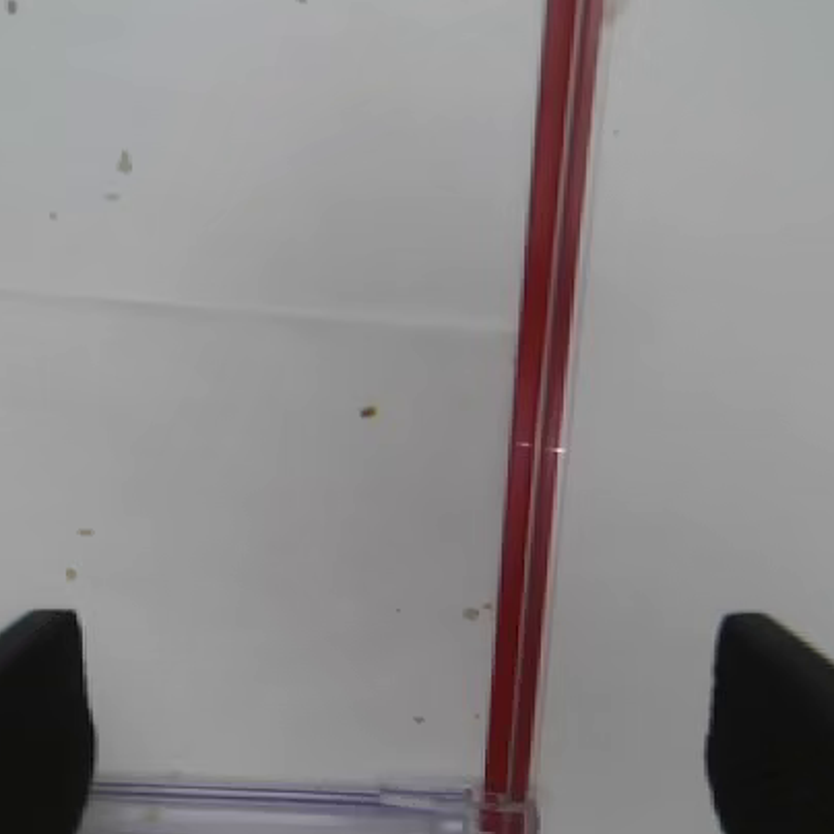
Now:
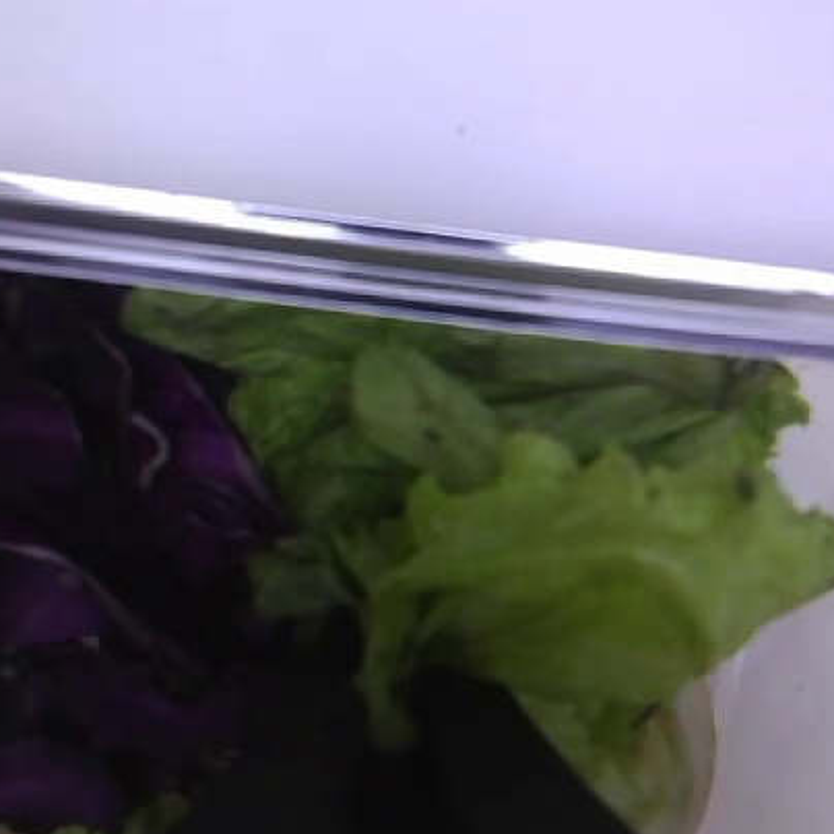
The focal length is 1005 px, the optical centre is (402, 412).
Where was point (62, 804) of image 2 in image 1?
out of view
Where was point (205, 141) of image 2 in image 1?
out of view
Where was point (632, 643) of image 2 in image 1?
out of view
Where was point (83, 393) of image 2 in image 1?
out of view
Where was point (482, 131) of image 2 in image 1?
out of view
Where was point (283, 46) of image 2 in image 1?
out of view
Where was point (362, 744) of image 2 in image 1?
on the gripper
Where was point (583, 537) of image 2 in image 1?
out of view
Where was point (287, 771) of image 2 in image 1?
on the gripper
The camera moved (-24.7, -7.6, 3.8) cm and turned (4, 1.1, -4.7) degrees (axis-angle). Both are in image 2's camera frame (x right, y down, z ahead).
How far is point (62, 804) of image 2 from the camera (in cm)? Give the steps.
In image 1: out of view, so can't triangulate
Depth ~ 14.7 cm
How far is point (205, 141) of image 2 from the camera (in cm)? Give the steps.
In image 1: out of view, so can't triangulate
Depth ~ 14.5 cm
